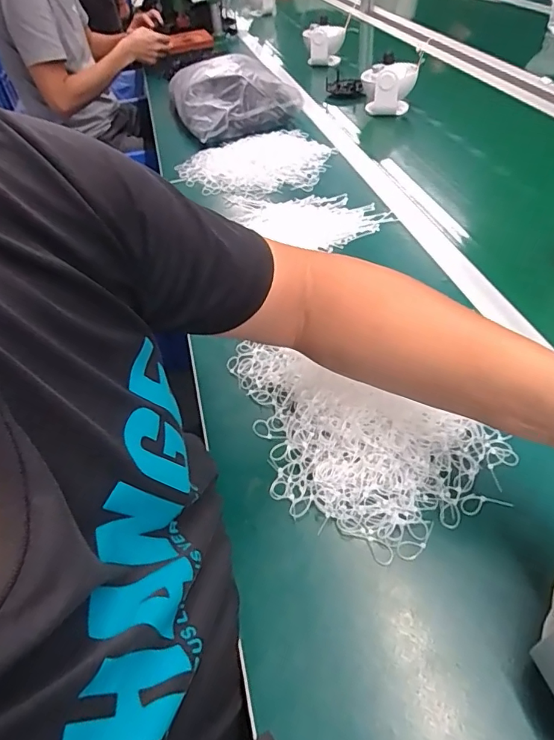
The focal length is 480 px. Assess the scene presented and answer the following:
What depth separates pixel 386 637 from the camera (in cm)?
36.7

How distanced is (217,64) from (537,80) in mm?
755

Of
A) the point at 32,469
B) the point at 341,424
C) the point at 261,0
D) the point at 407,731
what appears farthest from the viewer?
the point at 261,0

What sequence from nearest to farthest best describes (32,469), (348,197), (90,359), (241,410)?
1. (32,469)
2. (90,359)
3. (241,410)
4. (348,197)

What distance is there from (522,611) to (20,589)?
0.34m

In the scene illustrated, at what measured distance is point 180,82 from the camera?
1072 millimetres

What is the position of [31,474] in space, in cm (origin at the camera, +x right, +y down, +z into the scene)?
(-10.0, 4.2, 19.6)

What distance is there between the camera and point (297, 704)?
341mm

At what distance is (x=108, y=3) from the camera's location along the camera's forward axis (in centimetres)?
211.3

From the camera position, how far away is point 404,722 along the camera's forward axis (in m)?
0.33

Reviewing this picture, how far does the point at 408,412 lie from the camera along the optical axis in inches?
17.25

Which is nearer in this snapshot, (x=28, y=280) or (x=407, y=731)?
(x=28, y=280)

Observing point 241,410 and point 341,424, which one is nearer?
point 341,424

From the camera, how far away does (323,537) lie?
414mm

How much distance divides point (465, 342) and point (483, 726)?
0.812 feet

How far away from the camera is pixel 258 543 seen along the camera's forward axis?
414 millimetres

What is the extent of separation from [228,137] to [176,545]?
89.6 cm

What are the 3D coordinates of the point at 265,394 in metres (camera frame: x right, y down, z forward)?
(-0.013, 0.025, 0.513)

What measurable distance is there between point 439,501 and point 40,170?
0.38 meters

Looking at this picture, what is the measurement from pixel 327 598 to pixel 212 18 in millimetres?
1721

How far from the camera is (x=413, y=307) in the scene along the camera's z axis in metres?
0.35

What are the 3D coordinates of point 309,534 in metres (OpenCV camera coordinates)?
(0.028, 0.139, 0.417)

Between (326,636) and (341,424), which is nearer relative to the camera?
(326,636)
